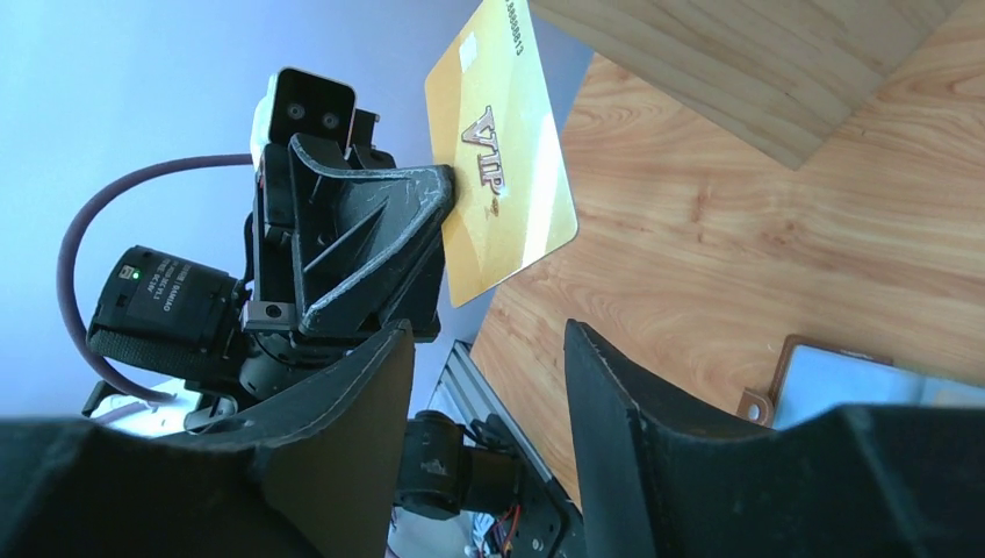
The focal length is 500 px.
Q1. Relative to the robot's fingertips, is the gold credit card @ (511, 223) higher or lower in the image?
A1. Higher.

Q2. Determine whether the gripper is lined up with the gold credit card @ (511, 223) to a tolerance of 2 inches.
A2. Yes.

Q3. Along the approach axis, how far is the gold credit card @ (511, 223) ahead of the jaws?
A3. 0.012 metres.

